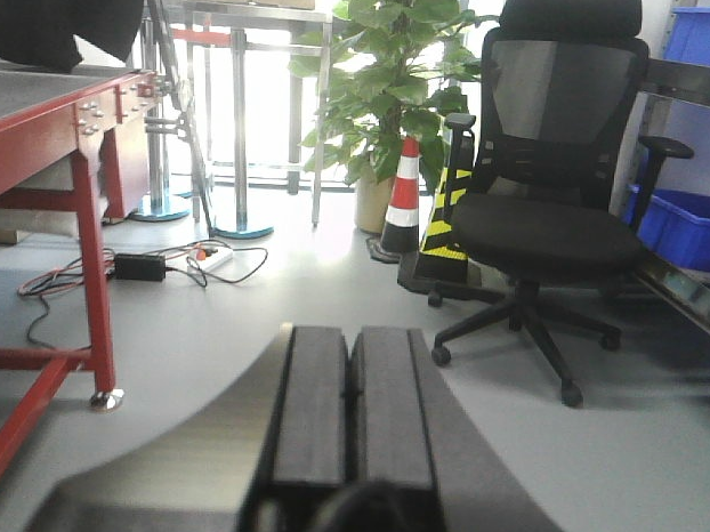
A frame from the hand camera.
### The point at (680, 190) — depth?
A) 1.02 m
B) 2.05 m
B

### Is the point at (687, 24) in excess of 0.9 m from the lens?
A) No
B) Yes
B

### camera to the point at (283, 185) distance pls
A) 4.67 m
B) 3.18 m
B

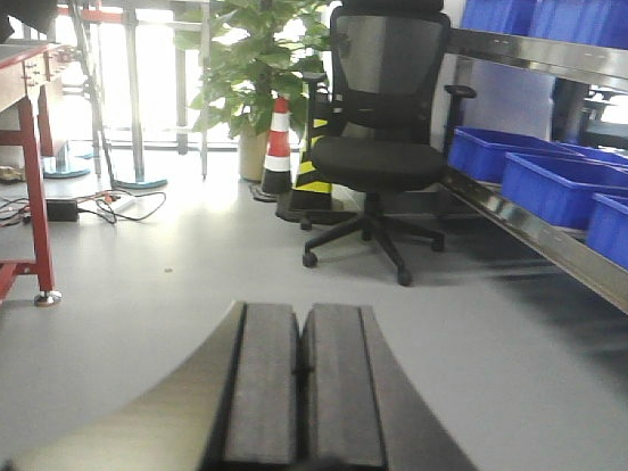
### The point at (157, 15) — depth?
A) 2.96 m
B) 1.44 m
A

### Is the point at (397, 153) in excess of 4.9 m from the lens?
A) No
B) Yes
A

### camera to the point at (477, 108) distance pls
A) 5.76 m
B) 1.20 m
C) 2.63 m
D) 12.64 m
C

